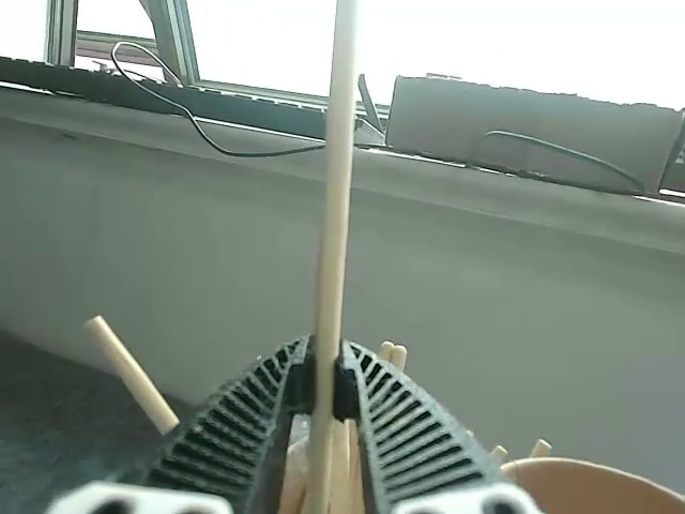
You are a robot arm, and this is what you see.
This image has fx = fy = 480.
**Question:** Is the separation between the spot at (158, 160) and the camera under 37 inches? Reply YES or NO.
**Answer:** YES

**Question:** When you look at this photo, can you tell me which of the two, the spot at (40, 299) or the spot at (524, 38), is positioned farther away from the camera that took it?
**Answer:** The spot at (524, 38)

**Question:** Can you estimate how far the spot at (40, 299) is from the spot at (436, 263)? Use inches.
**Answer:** About 16.5 inches

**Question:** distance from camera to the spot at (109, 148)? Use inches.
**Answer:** About 17.7 inches

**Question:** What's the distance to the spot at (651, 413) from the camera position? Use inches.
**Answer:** About 13.5 inches

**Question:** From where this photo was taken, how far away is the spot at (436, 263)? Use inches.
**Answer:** About 14.6 inches

